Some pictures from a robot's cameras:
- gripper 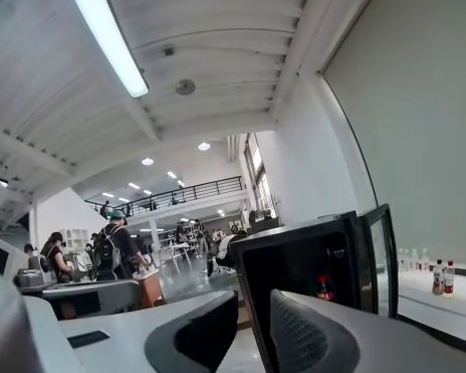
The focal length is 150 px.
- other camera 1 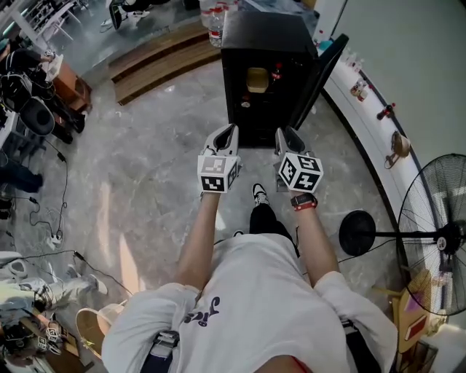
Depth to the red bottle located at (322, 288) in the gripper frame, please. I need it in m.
Its depth is about 0.45 m.
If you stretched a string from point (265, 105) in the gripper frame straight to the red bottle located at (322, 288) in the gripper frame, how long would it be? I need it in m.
About 3.00 m.
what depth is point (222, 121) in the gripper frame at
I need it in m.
2.75 m, roughly.
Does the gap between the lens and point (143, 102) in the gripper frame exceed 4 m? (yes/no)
no
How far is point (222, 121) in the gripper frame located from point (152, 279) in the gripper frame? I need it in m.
Looks like 2.83 m.
